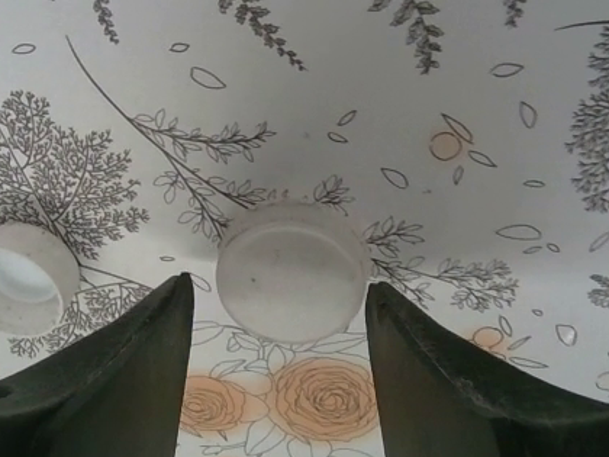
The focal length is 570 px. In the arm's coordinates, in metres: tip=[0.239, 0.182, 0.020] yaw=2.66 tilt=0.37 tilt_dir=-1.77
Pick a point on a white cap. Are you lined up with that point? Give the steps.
White cap: pixel (292, 266)
Spot straight below the gripper: (278, 291)
Error right in the picture ≈ 0.004 m
Error up in the picture ≈ 0.010 m
Picture right, in the arm's axes = (cos(yaw), sin(yaw)) = (cos(2.66), sin(2.66)) = (-0.886, 0.463)
Picture up, in the arm's axes = (-sin(yaw), cos(yaw)) = (-0.463, -0.886)
Move = error right × picture right + error up × picture up = 0.004 × (-0.886, 0.463) + 0.010 × (-0.463, -0.886) = (-0.008, -0.007) m
New position = tip + move = (0.239, 0.182) + (-0.008, -0.007) = (0.231, 0.175) m
Length of the move = √((-0.008)² + (-0.007)²) = 0.011 m
Lined up (within 0.02 m)? 0.011 < 0.02, so yes
